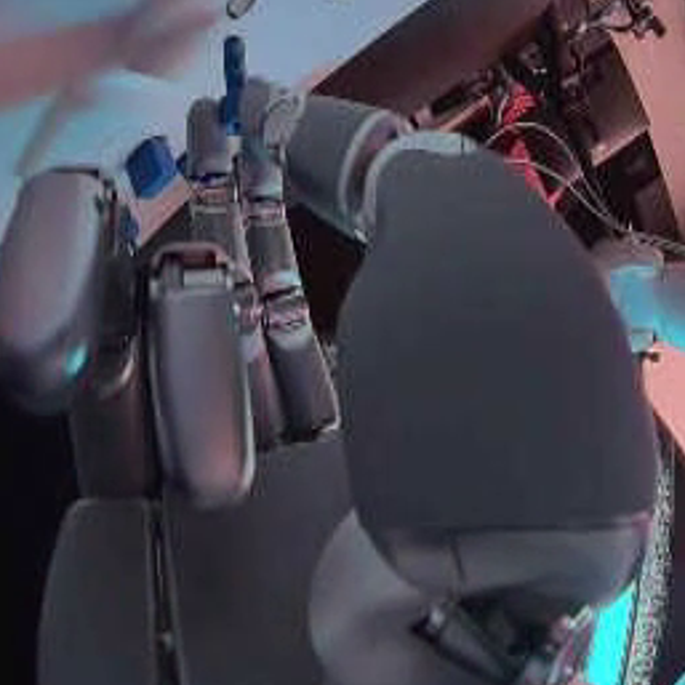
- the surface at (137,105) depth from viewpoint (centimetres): 11.9
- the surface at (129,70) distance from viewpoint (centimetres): 9.9
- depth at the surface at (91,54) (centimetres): 8.1
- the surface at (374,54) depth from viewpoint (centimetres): 23.2
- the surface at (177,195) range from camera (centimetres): 25.0
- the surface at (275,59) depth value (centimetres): 15.2
